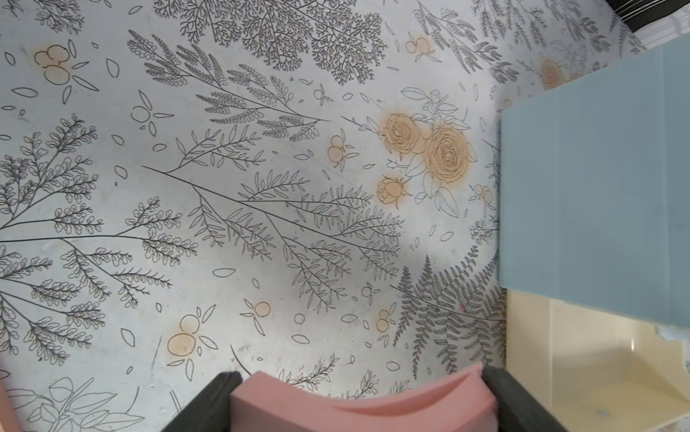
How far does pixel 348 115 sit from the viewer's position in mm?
207

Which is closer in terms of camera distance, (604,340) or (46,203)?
(46,203)

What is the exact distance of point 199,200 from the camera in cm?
17.6

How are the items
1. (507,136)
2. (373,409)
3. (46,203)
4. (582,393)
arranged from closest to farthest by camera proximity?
(373,409) < (46,203) < (507,136) < (582,393)

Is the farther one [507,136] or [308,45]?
[507,136]

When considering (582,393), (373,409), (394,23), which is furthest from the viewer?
(582,393)

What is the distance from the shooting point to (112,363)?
161 millimetres

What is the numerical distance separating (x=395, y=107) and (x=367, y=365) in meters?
0.162

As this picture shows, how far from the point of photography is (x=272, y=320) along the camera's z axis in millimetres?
188

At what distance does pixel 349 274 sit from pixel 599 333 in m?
0.250

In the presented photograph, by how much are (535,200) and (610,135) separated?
0.185 ft

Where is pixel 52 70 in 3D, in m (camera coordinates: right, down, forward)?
(-0.139, -0.065, 0.155)

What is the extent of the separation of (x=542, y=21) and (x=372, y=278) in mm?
266

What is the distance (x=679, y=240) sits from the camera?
142 mm

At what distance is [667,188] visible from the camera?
147mm

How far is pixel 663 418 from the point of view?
24.2cm

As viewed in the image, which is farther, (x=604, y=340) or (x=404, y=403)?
(x=604, y=340)

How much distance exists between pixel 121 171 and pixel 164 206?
25 mm

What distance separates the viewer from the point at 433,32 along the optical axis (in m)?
0.232

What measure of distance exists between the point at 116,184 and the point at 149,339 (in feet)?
0.243

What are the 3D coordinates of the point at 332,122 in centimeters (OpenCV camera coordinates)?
(-0.7, -5.6, 20.3)

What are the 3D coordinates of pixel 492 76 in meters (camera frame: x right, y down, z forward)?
(0.120, -0.106, 0.251)

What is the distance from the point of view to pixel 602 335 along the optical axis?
0.939ft
